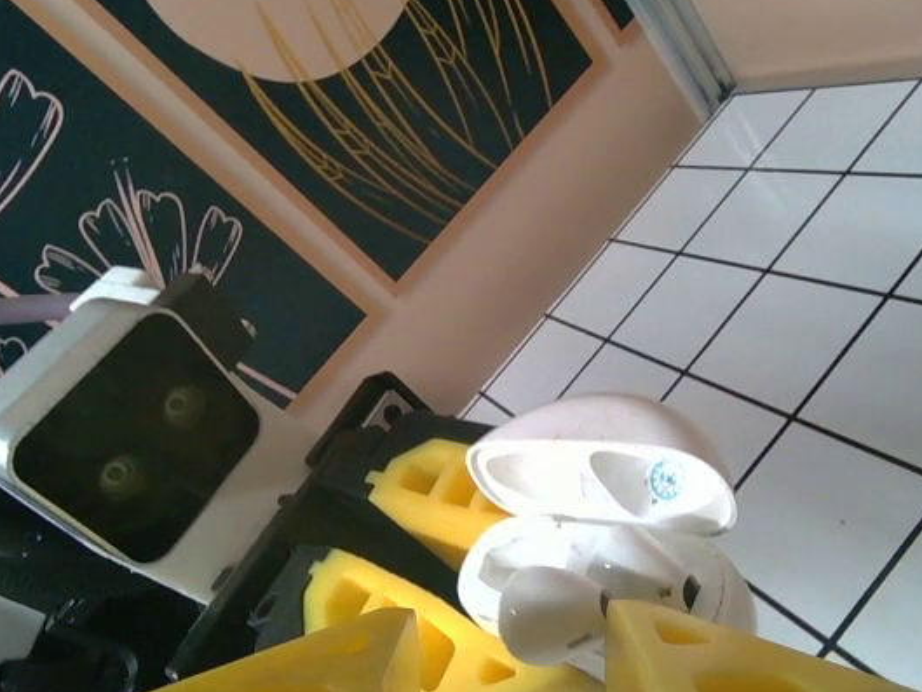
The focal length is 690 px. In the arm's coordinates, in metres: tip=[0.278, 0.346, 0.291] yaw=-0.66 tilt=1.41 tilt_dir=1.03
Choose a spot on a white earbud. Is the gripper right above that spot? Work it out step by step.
White earbud: pixel (551, 609)
Where the gripper would land: (527, 652)
Gap right in the picture ≈ 0.004 m
Gap up in the picture ≈ 0.005 m
Picture right, in the arm's axes = (cos(yaw), sin(yaw)) = (cos(-0.66), sin(-0.66)) = (0.790, -0.613)
Picture up, in the arm's axes = (-sin(yaw), cos(yaw)) = (0.613, 0.790)
Move = gap right × picture right + gap up × picture up = 0.004 × (0.790, -0.613) + 0.005 × (0.613, 0.790) = (0.006, 0.001) m
New position = tip + move = (0.278, 0.346) + (0.006, 0.001) = (0.284, 0.347) m
Length of the move = √(0.006² + 0.001²) = 0.006 m
Lined up (within 0.02 m)? 0.006 < 0.02, so yes
